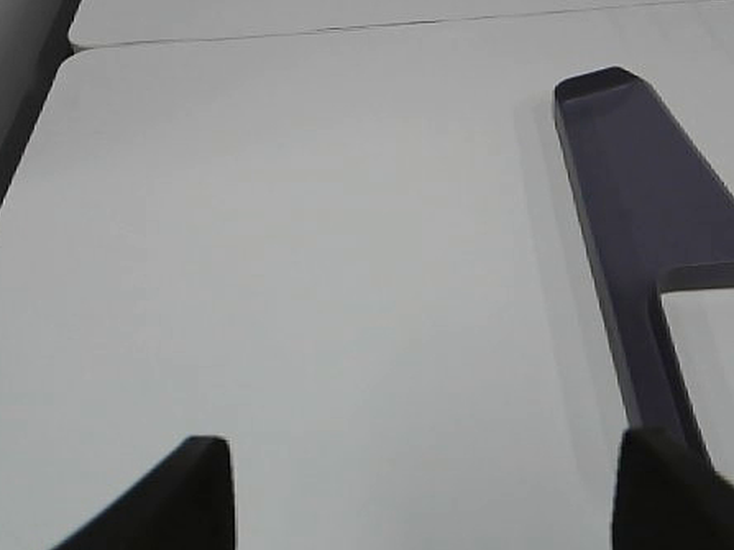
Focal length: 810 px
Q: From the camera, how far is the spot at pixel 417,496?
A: Around 375 millimeters.
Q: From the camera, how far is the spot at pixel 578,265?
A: Around 460 millimeters.
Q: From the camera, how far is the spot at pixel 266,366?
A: Around 434 millimeters.
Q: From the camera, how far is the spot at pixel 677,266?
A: Around 452 millimeters.
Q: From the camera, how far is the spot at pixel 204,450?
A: Around 109 millimeters.
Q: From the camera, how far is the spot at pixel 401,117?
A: Around 566 millimeters.
